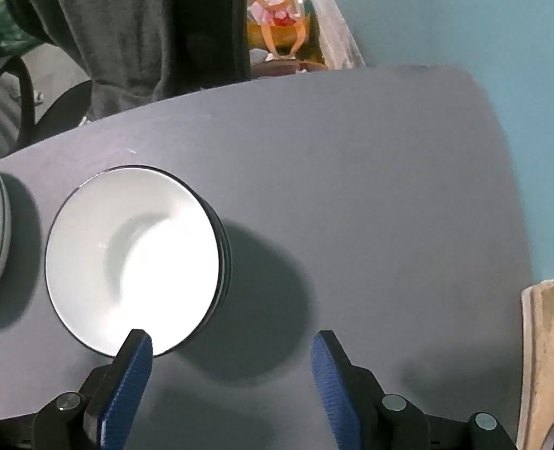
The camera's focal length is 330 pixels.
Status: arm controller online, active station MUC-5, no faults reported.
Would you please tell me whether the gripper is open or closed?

It is open.

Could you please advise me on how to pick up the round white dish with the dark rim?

Grip it gently by its rim and keep it level as you lift it.

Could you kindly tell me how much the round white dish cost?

I'm sorry, but I can't tell its price from the photo.

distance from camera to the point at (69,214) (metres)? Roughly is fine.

Depth: 0.17 metres.

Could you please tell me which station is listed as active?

MUC-5

